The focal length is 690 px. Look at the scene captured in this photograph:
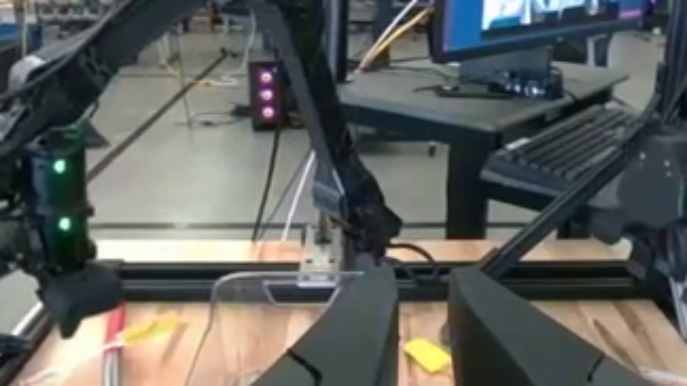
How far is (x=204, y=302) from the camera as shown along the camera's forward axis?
27.71 inches

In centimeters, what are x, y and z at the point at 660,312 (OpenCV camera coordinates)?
(31.4, 11.9, 67.2)

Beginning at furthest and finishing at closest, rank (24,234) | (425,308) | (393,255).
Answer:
(393,255), (425,308), (24,234)

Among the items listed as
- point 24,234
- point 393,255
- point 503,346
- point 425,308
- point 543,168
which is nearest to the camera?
point 503,346

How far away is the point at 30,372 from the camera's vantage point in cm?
61.4

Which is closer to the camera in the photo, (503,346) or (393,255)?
(503,346)

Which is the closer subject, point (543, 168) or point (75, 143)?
point (75, 143)

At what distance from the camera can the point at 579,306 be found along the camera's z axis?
0.685 m

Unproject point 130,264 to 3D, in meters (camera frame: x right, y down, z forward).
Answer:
(-0.233, 0.078, 0.761)

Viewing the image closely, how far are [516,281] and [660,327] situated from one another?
147 mm

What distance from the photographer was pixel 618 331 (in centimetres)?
64.7

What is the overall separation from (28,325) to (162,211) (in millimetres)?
2245

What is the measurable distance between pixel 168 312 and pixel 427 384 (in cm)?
26.8

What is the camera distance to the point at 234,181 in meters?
3.117

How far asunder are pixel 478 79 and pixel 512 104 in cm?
12.3

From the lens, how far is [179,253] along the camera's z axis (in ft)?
2.607

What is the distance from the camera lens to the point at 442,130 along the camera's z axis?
3.262 feet

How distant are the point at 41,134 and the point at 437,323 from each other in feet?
1.299

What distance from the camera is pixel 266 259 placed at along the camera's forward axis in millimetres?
778

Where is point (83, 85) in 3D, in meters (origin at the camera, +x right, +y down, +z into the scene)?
(-0.221, -0.091, 0.588)

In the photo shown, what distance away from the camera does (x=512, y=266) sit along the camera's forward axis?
29.14 inches

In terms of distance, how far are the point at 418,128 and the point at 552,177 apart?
0.741 ft
